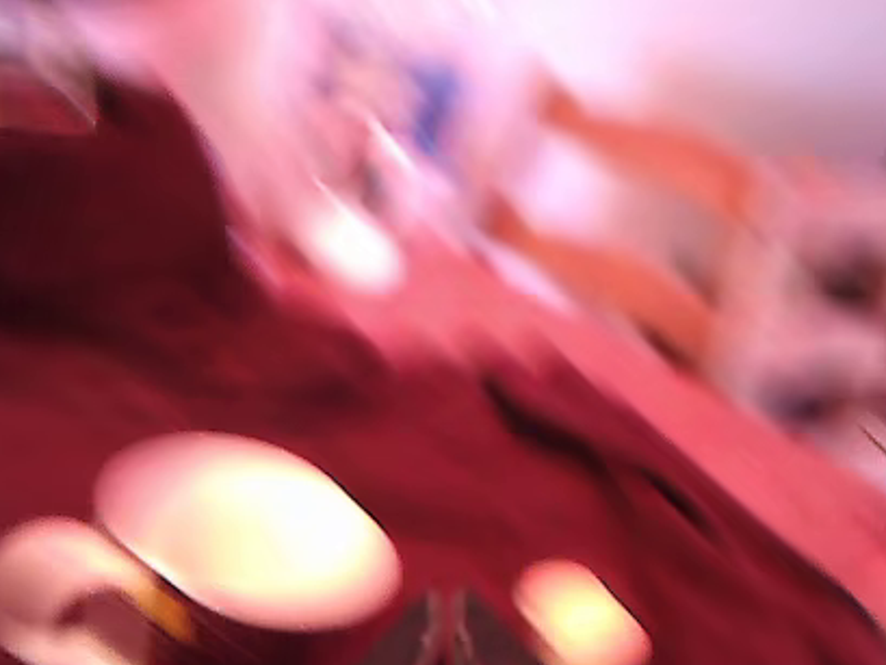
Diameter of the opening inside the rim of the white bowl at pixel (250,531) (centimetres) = 8 cm
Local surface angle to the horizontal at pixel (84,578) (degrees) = 86 deg
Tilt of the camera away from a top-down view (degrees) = 68 deg
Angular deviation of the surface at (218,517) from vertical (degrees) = 14 deg
